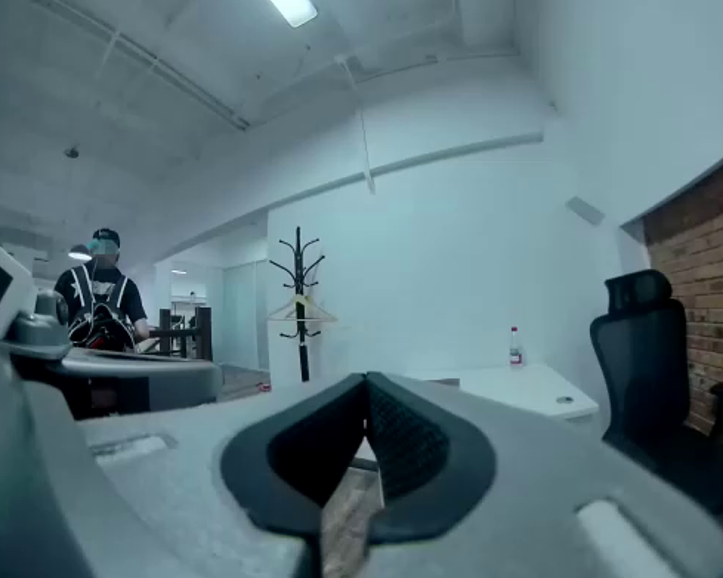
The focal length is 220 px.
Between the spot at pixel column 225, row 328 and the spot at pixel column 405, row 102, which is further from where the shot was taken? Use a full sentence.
In this photo, of the spot at pixel column 405, row 102 and the spot at pixel column 225, row 328, the more distant one is the spot at pixel column 225, row 328.
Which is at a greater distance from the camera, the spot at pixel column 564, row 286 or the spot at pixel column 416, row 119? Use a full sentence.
Of the spot at pixel column 564, row 286 and the spot at pixel column 416, row 119, the one sitting further away is the spot at pixel column 416, row 119.
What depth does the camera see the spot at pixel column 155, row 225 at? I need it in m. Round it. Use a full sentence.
From the lens, the spot at pixel column 155, row 225 is about 3.3 metres away.
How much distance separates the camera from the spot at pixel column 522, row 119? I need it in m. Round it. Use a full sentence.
The picture puts the spot at pixel column 522, row 119 at a depth of 1.1 metres.
